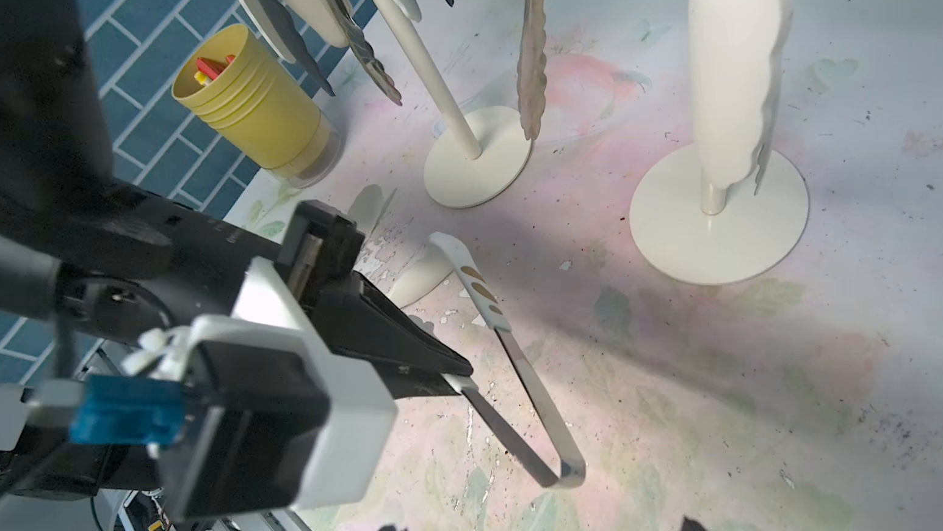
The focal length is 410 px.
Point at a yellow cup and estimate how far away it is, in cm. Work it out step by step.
Pixel: (251, 104)
Endpoints: (230, 141), (292, 79)
Apparent size = sqrt((292 - 230)**2 + (141 - 79)**2) = 88 px
True size ~ 10.7 cm
Depth = focal length * true size / apparent size = 410 * 10.7 / 88 = 49.9 cm
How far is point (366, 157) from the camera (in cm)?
57.9
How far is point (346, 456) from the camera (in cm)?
10.6
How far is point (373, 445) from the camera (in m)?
0.11
